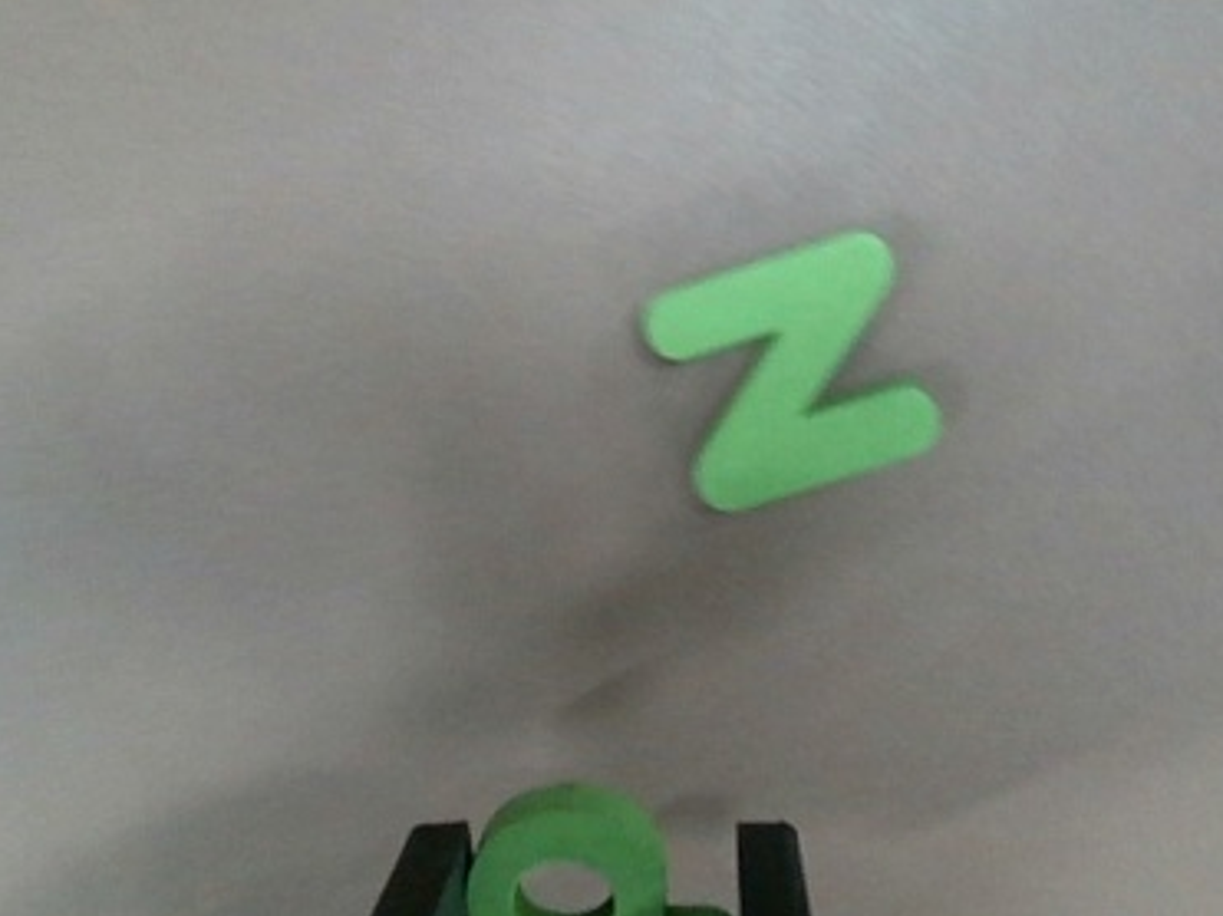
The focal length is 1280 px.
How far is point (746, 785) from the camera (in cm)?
17.6
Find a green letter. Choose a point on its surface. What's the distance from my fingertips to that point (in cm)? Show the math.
Where the fingertips would meet: pixel (601, 887), depth ≈ 16.4 cm
Green letter: pixel (805, 301), depth ≈ 15.8 cm
Ahead = object depth − fingertip depth = 15.8 − 16.4 = -0.6 cm
Right of the fingertips ≈ 2.6 cm
Down from the fingertips ≈ -7.5 cm
Distance = √(ahead² + right² + down²) = √((-0.6)² + 2.6² + (-7.5)²) = 8.0 cm
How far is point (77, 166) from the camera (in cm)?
16.1
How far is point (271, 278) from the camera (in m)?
0.16
